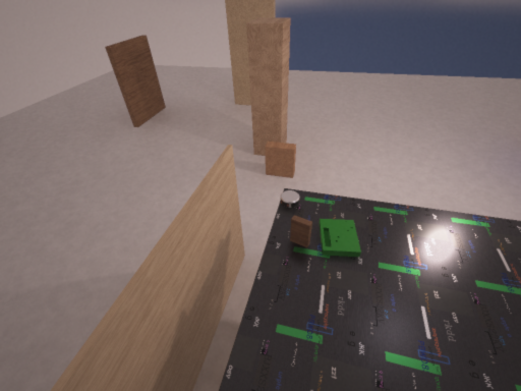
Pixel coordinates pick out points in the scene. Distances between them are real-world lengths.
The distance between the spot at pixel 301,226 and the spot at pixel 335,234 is 0.15m.
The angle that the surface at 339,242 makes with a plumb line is 90°.
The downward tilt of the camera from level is 40°.
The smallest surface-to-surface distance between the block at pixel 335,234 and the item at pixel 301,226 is 0.04m.
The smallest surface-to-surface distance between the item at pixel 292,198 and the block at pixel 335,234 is 0.13m.
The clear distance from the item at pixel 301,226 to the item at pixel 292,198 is 0.16m.
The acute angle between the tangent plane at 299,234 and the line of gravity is 0°.
